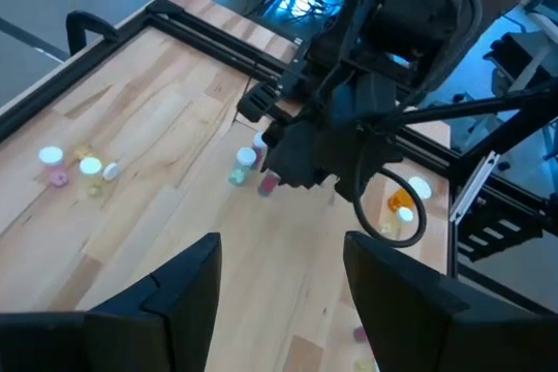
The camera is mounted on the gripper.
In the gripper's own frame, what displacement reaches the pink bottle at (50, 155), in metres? 0.268 left, then 0.048 down, then 0.313 forward
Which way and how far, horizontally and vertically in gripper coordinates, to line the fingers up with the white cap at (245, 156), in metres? 0.021 left, then 0.057 down
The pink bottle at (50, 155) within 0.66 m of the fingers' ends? yes
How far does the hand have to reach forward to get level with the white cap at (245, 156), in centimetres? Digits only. 34.3
